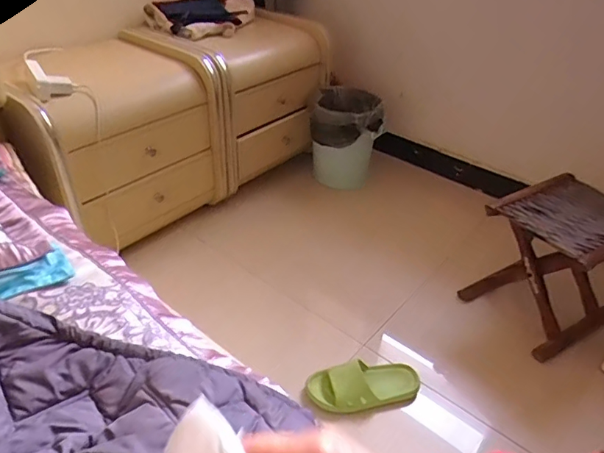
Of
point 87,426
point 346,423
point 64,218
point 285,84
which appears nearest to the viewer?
point 87,426

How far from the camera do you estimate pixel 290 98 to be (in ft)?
5.073

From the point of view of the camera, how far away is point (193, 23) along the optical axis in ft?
4.606

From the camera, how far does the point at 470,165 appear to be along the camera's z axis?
160.3 cm

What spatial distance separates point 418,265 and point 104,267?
4.694 ft

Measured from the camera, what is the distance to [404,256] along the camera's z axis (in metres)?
1.944

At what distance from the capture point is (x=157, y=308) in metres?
0.700

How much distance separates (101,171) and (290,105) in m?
0.667

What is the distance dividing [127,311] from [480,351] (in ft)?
3.094

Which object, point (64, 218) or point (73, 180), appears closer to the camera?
point (64, 218)

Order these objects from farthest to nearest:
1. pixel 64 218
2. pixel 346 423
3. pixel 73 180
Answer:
pixel 73 180
pixel 346 423
pixel 64 218

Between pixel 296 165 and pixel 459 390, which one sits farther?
pixel 296 165

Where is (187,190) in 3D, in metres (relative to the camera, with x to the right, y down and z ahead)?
(-0.318, -0.102, 1.358)

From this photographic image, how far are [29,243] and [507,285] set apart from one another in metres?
1.005

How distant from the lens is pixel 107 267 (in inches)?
29.25

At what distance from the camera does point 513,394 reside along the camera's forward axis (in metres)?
1.257

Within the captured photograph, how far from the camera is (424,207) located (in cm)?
176.6

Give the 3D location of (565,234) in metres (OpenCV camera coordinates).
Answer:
(0.555, 0.016, 1.026)

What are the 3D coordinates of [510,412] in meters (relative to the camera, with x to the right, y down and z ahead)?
(0.544, 0.484, 1.267)

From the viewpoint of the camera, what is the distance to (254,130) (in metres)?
1.460

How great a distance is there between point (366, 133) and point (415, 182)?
33.6cm

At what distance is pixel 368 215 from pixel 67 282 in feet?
4.251

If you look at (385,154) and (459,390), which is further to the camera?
(385,154)
